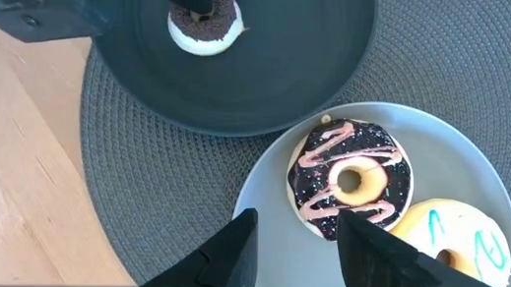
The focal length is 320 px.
Measured left/right from the fingertips, the cream donut at pixel <444, 226> sits ten centimetres right.
Counting only the direction the gripper points, the dark plate at pixel <241, 92> is ahead of the jaw tips by fourteen centimetres.
The cream donut at pixel <444, 226> lies at roughly twenty centimetres from the camera.
I need to move sideways to line up with the dark plate at pixel <241, 92>, and the move is three centimetres left.
